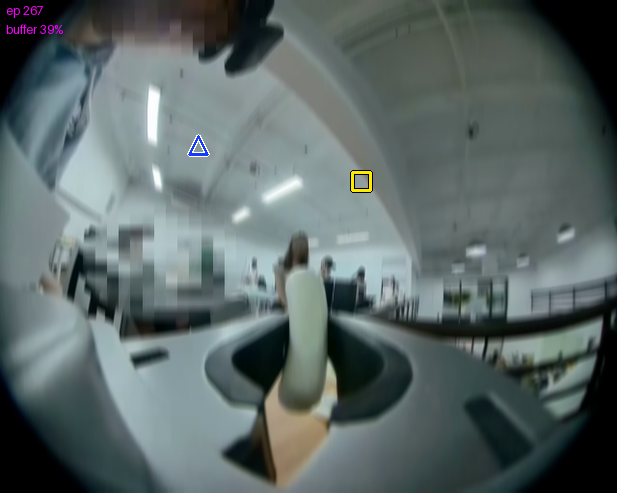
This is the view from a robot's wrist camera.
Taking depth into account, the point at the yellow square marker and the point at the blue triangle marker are 12.2 feet apart.
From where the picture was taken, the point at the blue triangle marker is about 7.5 feet away.
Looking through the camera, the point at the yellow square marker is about 10.2 feet away.
